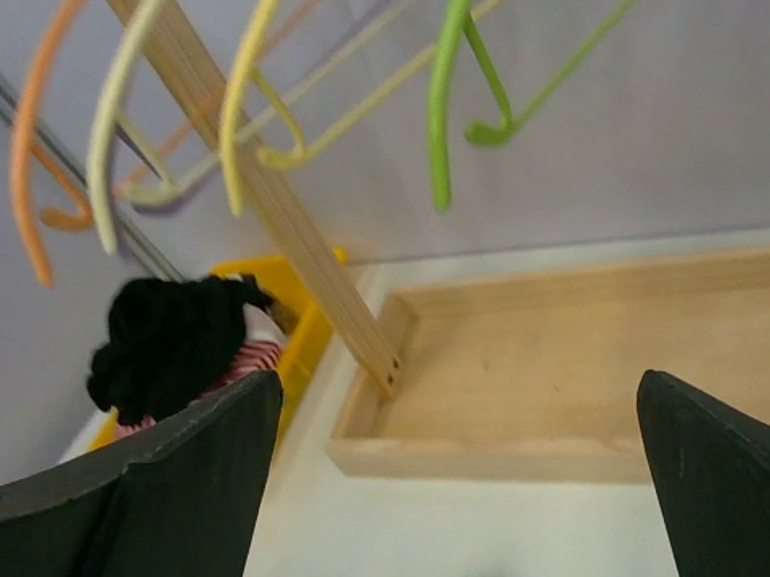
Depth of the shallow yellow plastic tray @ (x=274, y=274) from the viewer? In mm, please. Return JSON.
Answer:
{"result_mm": 918}
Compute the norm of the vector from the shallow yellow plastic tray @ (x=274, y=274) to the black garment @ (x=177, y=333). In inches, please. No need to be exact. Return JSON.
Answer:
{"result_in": 10}
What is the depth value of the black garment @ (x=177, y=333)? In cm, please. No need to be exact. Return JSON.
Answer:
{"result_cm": 69}
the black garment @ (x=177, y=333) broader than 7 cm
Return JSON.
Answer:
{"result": true}
